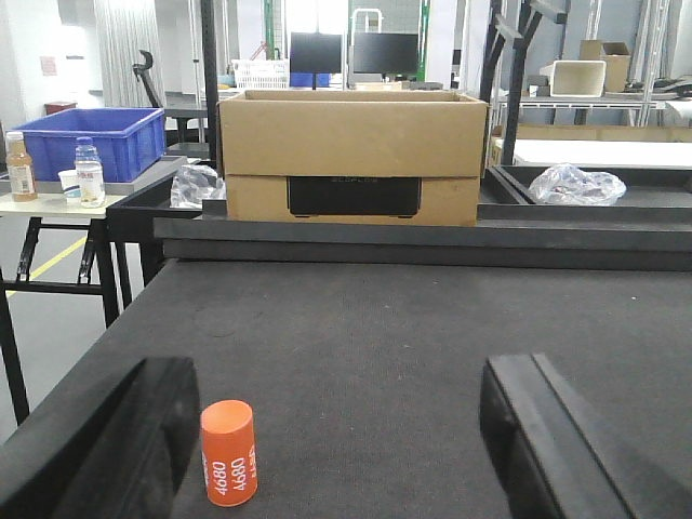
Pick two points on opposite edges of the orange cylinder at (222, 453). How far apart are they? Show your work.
True size ~ 4.4 cm
Edge pixels: (203, 455), (255, 451)
Size in the image = sqrt((255 - 203)**2 + (455 - 451)**2) = 52 px
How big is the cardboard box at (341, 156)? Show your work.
True size ~ 45.6 cm
Edge pixels: (222, 154), (482, 159)
Size in the image = sqrt((482 - 222)**2 + (159 - 154)**2) = 260 px
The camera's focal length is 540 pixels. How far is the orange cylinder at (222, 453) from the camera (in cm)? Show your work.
Distance from the camera = focal length * true size / size in the image = 540 * 4.4 / 52 = 45.7 cm
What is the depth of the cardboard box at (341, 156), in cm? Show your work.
Distance from the camera = focal length * true size / size in the image = 540 * 45.6 / 260 = 94.7 cm
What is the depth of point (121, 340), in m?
0.746
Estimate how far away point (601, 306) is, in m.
0.845
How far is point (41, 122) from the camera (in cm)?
167.9
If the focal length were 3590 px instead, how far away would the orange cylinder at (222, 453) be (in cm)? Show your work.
Distance from the camera = focal length * true size / size in the image = 3590 * 4.4 / 52 = 303.8 cm
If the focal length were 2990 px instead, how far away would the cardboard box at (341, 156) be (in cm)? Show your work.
Distance from the camera = focal length * true size / size in the image = 2990 * 45.6 / 260 = 524.4 cm
